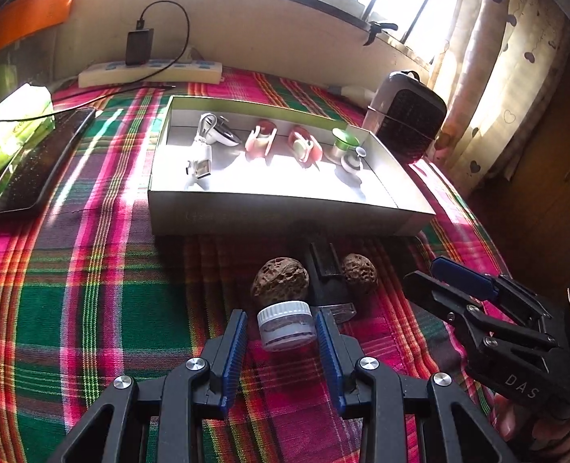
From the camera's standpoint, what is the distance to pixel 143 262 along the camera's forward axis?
0.13 metres

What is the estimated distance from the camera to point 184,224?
0.454ft

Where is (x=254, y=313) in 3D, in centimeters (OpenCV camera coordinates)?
(-1.7, 4.5, 13.1)

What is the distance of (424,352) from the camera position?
148 millimetres

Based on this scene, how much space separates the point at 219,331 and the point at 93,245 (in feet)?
0.32

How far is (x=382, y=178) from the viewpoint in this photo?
11.03 inches

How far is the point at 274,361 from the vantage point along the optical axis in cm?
11.6

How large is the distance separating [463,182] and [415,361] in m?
0.94

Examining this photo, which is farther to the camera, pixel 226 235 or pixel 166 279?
pixel 226 235

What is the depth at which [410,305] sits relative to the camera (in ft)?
0.57

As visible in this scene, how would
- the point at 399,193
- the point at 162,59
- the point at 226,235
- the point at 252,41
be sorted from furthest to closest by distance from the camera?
the point at 252,41
the point at 162,59
the point at 399,193
the point at 226,235

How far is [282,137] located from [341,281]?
7.49 inches

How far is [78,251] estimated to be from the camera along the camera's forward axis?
114 mm

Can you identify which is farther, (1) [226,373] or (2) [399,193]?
(2) [399,193]

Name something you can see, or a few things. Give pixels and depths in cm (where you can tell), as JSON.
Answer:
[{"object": "small white knob", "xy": [352, 163], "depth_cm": 25.7}, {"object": "black block", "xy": [327, 273], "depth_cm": 13.8}, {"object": "heater", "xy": [406, 120], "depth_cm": 30.2}, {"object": "box", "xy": [281, 217], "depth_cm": 15.7}, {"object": "white cable plug", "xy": [201, 157]}, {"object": "plaid cloth", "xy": [80, 302], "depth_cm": 9.7}]

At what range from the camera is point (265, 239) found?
16.6 cm

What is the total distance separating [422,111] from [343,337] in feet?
1.12

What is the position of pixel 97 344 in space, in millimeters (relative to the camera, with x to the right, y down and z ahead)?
(-95, 54, 88)
